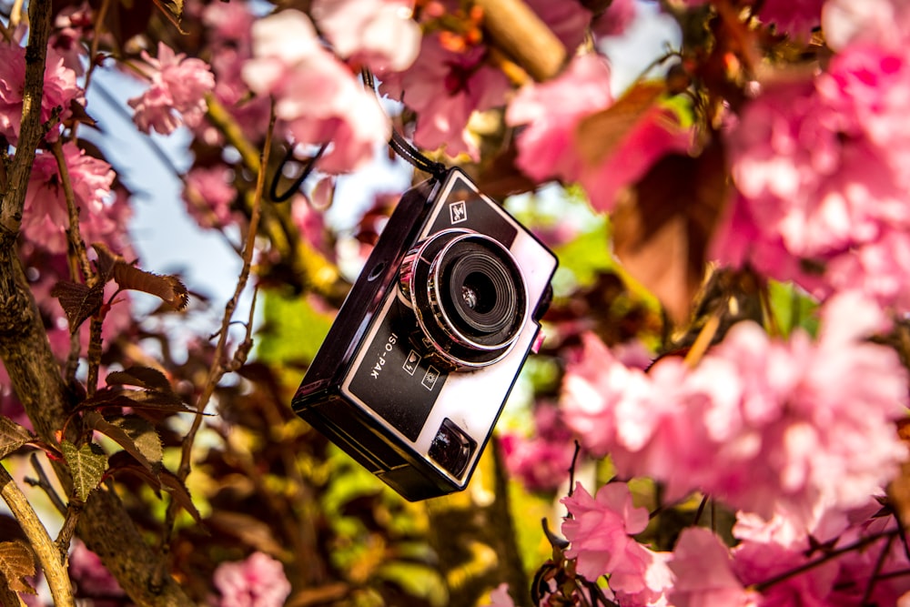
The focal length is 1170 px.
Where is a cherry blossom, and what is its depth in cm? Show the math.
Position in the image: (314, 92)
Opposite edges: (257, 21), (369, 157)
Size in pixels = sqrt((369 - 257)^2 + (157 - 21)^2) = 176 px
True size: about 4.6 cm
Depth = focal length * true size / size in pixels = 1170 * 4.6 / 176 = 30.6 cm
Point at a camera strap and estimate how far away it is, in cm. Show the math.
Position in the image: (394, 144)
Opposite edges: (272, 177), (412, 144)
Size in pixels = sqrt((412 - 272)^2 + (177 - 144)^2) = 144 px
True size: about 5.3 cm
Depth = focal length * true size / size in pixels = 1170 * 5.3 / 144 = 43.1 cm
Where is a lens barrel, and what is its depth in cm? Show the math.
Position in the image: (466, 297)
Opposite edges: (433, 235), (500, 359)
Size in pixels = sqrt((500 - 433)^2 + (359 - 235)^2) = 141 px
True size: about 5.2 cm
Depth = focal length * true size / size in pixels = 1170 * 5.2 / 141 = 43.1 cm
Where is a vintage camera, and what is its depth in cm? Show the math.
Position in the image: (429, 338)
Opposite edges: (378, 474), (484, 196)
Size in pixels = sqrt((484 - 378)^2 + (474 - 196)^2) = 298 px
True size: about 11.2 cm
Depth = focal length * true size / size in pixels = 1170 * 11.2 / 298 = 44.0 cm
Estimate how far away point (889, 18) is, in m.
0.294
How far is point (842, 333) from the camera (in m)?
0.288
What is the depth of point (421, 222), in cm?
44.2
